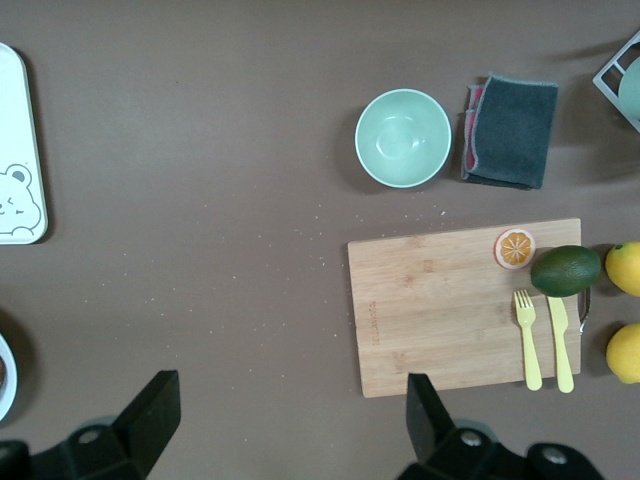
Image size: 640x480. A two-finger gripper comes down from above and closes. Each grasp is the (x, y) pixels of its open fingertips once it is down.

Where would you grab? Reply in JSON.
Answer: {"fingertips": [[539, 296], [584, 243]]}

